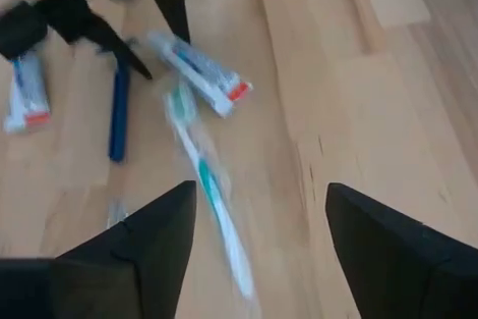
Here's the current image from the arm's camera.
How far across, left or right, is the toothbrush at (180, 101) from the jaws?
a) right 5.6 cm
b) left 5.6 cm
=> b)
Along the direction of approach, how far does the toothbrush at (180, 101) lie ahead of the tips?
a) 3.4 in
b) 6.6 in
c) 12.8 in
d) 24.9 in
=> b)
